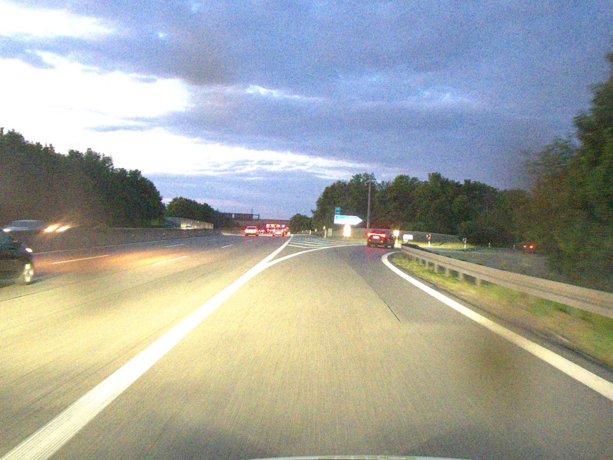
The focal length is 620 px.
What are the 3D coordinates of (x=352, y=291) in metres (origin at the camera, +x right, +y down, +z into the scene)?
(1.05, 1.35, 14.17)

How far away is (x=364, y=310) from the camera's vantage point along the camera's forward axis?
11.1m

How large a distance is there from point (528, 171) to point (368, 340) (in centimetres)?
1622

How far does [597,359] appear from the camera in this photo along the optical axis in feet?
23.7

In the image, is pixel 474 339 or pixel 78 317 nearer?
pixel 474 339

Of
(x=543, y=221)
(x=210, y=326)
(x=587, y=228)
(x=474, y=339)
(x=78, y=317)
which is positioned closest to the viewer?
(x=474, y=339)

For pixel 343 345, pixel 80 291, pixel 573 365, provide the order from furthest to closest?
pixel 80 291, pixel 343 345, pixel 573 365

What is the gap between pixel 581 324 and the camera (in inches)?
362

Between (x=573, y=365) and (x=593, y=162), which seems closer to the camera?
(x=573, y=365)

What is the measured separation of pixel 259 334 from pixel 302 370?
83.6 inches

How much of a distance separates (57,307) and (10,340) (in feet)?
11.0

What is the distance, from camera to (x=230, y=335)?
8553 millimetres

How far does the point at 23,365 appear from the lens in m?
6.71

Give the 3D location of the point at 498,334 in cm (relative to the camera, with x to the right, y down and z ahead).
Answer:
(278, 145, 884)

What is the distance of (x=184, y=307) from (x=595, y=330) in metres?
6.86

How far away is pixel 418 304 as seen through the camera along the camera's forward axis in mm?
12220

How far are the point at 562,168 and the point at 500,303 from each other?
1185 centimetres

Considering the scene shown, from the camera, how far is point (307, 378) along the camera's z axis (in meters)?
6.29

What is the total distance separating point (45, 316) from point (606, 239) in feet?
46.7

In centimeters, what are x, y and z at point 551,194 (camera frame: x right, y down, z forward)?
(967, -135, 2405)

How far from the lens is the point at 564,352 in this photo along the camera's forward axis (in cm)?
748

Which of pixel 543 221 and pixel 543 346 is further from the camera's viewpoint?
pixel 543 221

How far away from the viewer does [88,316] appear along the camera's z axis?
400 inches
